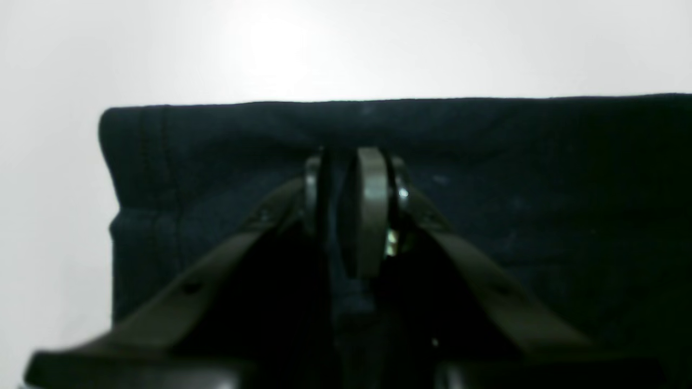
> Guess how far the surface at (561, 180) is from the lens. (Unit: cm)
13 centimeters
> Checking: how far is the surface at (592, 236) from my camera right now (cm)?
13 centimeters
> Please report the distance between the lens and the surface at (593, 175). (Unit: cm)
13 centimeters
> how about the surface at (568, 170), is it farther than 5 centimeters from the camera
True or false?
true
